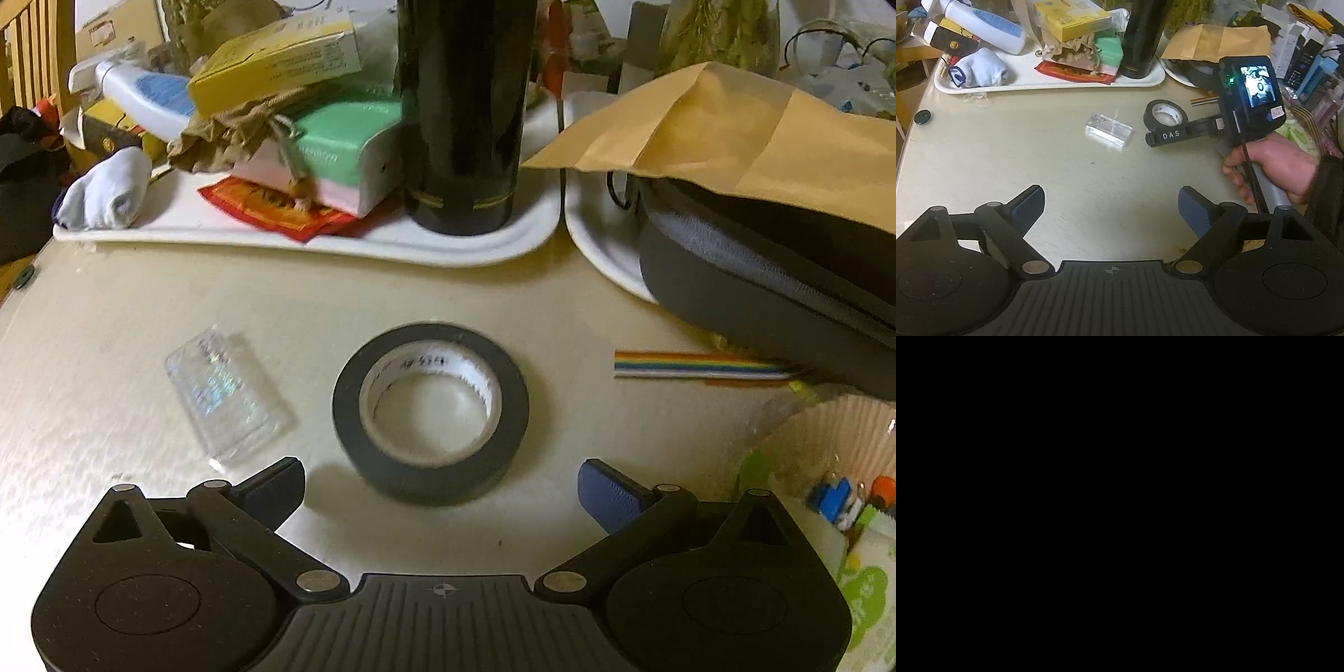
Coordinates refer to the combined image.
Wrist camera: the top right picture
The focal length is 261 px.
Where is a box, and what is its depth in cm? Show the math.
Position in the image: (1110, 129)
Edges: (1087, 122), (1129, 141)
Span in pixels = √((1129 - 1087)² + (141 - 122)²) = 46 px
Real span ≈ 6.7 cm
Distance from the camera = focal length · real span / span in pixels = 261 · 6.7 / 46 = 38.0 cm
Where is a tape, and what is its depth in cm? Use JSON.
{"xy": [1148, 117], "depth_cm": 39.6}
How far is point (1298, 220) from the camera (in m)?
0.072
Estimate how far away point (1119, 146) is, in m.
0.368
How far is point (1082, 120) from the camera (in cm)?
38.7
